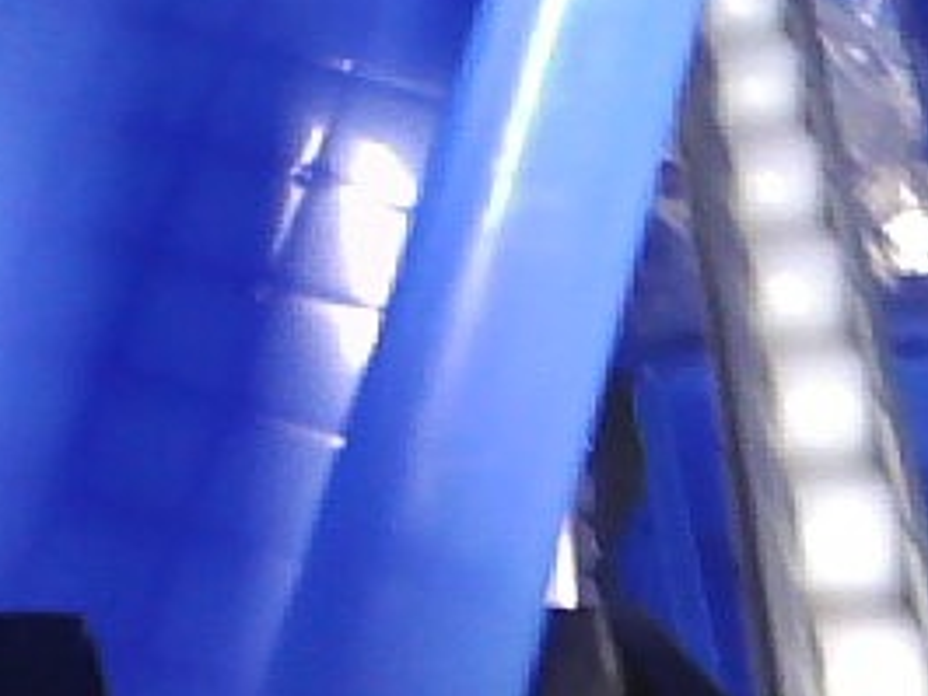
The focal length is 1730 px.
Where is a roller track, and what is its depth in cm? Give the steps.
Position in the image: (817, 487)
Opposite edges: (725, 418), (886, 383)
Size in pixels = sqrt((886 - 725)^2 + (418 - 383)^2) = 165 px
True size: about 4.1 cm
Distance = focal length * true size / size in pixels = 1730 * 4.1 / 165 = 43.0 cm
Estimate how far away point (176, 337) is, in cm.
30.1
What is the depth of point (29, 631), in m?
0.108
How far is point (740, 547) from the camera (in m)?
0.415
